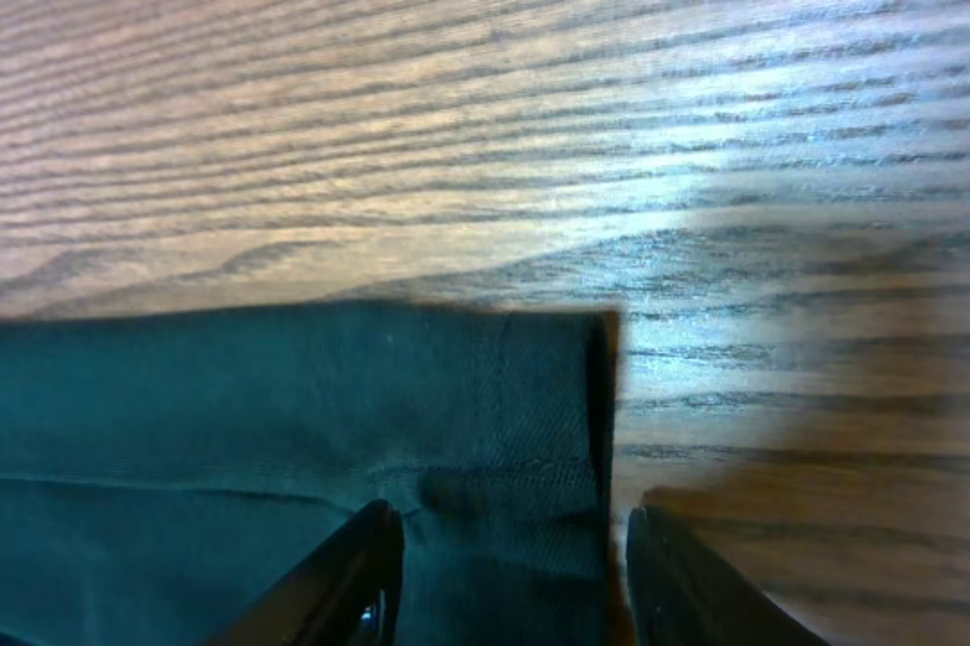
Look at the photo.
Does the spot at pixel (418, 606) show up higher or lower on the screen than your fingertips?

The spot at pixel (418, 606) is lower in the image.

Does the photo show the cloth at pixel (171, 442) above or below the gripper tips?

In the photo, the cloth at pixel (171, 442) is above the gripper tips.

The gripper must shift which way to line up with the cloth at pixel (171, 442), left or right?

The cloth at pixel (171, 442)? left.

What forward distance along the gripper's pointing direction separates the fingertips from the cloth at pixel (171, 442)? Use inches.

1.7 in.

